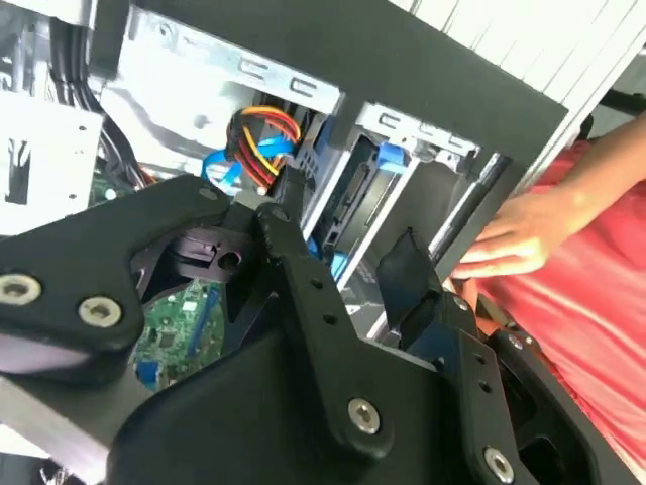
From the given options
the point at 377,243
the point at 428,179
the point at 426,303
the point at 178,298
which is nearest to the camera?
the point at 426,303

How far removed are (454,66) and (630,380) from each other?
0.646 meters

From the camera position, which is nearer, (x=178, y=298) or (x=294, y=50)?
(x=294, y=50)

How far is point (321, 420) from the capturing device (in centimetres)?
6.0

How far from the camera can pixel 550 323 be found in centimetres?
69.0

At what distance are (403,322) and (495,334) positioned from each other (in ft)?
0.089

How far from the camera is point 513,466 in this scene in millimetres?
67

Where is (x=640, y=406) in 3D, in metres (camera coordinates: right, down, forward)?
(0.475, 0.247, 0.589)

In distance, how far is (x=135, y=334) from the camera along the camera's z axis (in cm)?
6.2

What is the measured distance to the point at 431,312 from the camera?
0.388 ft

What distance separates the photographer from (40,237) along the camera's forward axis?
0.068m

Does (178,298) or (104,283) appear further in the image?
(178,298)

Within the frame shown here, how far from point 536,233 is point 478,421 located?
1.503 feet

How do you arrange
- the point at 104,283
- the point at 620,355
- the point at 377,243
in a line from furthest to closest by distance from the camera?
the point at 620,355 > the point at 377,243 > the point at 104,283

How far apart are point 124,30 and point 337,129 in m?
0.090

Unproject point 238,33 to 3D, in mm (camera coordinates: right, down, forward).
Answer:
(-29, -74, 142)

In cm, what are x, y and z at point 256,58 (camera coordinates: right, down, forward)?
(-2.4, -6.8, 14.9)

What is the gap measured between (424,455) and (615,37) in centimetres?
53.4

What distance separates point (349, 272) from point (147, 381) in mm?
309

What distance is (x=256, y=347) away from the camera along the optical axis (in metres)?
0.074

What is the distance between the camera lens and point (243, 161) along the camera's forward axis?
197mm

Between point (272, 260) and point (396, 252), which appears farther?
point (396, 252)

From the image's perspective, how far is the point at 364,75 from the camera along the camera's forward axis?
0.167 metres
